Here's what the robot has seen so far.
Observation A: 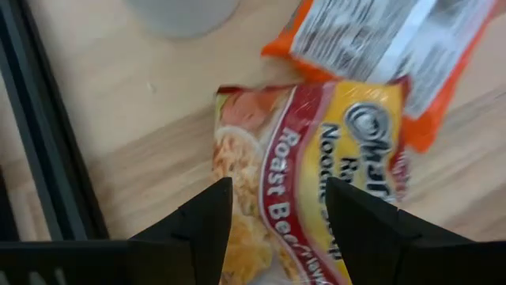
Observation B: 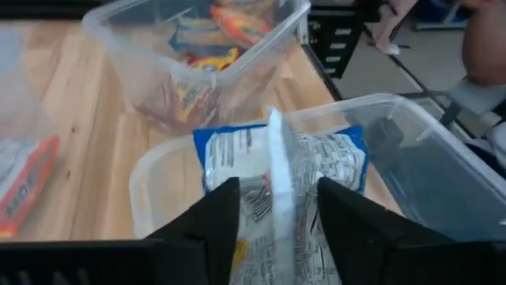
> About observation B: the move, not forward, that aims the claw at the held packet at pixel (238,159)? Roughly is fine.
Left by 18 millimetres and up by 10 millimetres
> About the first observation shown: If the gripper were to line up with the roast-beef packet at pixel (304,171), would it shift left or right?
Right
